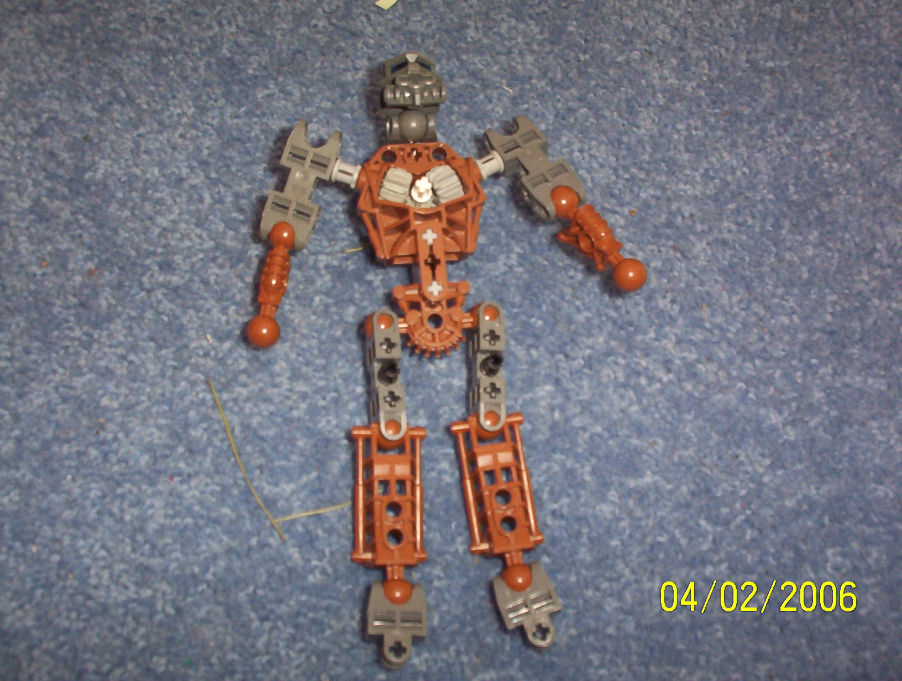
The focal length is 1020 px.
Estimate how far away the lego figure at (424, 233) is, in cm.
30.7
